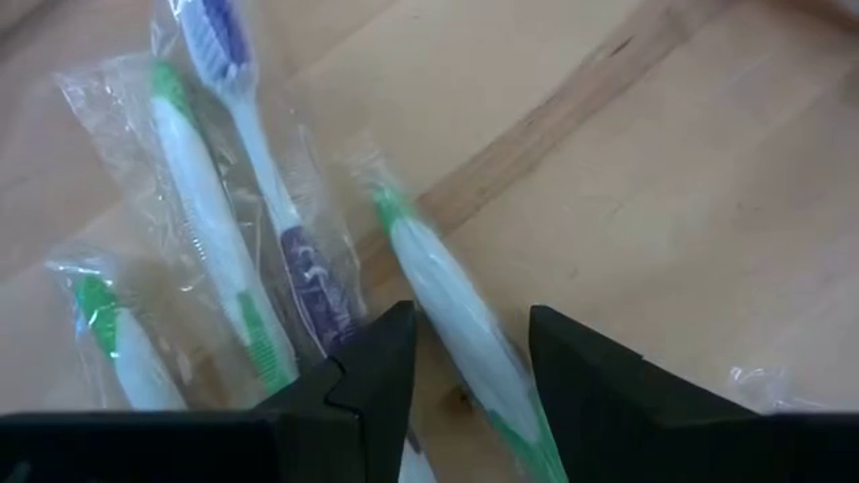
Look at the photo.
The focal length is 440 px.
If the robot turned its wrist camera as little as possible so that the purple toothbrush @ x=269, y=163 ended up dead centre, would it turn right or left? left
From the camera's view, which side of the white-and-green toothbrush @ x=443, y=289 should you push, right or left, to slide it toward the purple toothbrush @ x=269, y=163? right
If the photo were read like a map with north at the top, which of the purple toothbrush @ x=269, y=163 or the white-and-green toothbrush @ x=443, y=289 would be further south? the white-and-green toothbrush
